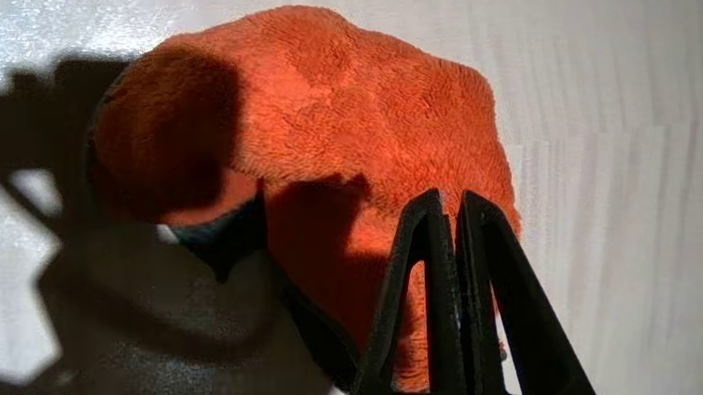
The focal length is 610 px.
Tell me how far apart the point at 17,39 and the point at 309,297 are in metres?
0.125

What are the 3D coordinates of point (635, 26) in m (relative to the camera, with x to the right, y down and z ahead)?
(0.142, -0.085, 0.300)

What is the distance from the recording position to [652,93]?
0.308m

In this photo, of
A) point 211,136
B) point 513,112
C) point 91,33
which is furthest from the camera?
point 513,112

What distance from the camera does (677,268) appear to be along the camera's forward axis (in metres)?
0.328

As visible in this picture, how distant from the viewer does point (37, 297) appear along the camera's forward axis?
0.211 metres

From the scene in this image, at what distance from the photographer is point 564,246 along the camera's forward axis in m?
0.296

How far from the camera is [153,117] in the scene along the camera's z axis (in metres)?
0.180

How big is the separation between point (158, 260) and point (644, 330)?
257mm

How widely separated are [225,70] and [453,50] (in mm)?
118

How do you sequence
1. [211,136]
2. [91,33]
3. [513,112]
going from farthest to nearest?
[513,112] > [91,33] > [211,136]

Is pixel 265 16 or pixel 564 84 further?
pixel 564 84

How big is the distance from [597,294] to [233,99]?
22.1 centimetres

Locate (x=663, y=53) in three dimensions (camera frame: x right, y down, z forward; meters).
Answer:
(0.161, -0.074, 0.309)

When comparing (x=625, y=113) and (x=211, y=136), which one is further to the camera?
(x=625, y=113)

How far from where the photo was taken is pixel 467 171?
191mm

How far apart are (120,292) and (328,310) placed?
7.5 centimetres

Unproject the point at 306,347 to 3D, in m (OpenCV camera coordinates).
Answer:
(-0.018, 0.062, 0.248)

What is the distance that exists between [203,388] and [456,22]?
0.596 feet

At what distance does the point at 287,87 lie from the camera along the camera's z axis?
18.1 centimetres

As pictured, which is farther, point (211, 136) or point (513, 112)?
point (513, 112)

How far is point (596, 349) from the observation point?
31.0 cm

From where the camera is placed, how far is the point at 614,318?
313 millimetres
